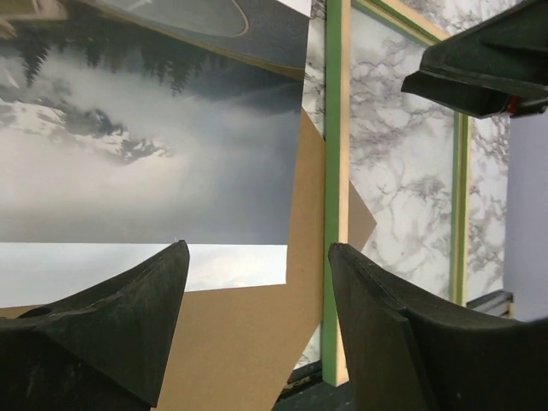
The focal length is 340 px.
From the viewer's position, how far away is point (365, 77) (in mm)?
399

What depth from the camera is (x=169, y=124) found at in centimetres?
25.0

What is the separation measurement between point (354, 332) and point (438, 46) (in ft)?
0.676

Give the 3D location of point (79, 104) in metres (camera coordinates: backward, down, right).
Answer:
(-0.213, -0.068, -0.127)

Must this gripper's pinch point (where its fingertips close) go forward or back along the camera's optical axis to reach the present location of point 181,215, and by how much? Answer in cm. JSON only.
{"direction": "forward", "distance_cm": 11.1}

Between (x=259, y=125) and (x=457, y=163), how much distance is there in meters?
0.401

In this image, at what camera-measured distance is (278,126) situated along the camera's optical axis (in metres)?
0.314

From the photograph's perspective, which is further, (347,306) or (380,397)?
(347,306)

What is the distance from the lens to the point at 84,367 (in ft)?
0.214

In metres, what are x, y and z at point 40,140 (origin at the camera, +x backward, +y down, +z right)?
(-0.201, -0.042, -0.143)

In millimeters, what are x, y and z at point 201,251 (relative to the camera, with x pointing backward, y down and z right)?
(-271, 34, -60)

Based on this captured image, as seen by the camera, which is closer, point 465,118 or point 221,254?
point 221,254

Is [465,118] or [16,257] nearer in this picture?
[16,257]

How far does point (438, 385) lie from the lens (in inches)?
2.40

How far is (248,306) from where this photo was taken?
0.301m

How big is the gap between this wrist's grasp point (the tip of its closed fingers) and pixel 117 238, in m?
0.132

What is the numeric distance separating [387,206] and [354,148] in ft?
0.321

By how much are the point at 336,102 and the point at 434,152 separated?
0.250 metres

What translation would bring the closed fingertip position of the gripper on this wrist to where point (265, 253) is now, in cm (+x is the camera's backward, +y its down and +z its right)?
(-16.2, 2.2, -0.3)

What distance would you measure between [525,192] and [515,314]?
27.7cm

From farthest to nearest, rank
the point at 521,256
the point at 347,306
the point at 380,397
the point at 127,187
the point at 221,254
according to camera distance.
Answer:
the point at 521,256, the point at 221,254, the point at 127,187, the point at 347,306, the point at 380,397

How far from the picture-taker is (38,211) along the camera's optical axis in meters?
0.202

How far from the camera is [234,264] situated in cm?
29.0

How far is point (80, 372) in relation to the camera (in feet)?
0.210

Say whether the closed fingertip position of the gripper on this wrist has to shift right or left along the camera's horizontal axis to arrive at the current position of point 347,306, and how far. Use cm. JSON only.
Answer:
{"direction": "right", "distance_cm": 3.1}

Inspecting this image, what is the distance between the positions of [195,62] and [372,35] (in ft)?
0.818

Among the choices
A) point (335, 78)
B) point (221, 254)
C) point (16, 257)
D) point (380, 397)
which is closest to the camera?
point (380, 397)
